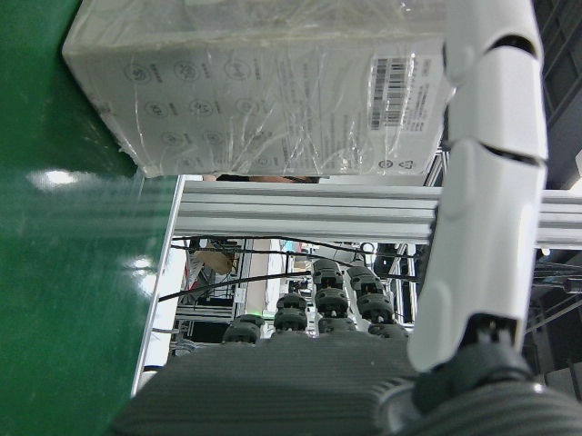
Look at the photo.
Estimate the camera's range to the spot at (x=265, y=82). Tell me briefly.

Estimated at 6.9 inches.

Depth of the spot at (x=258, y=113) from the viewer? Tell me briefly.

Close to 7.6 inches.

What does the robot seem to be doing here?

It seems to be reaching toward or handling a package at the edge of a green surface.

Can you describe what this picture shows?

A close-up view past a white segmented robot finger shows a pale printed package with a barcode on a green surface, with metal framing and dark equipment in the background.

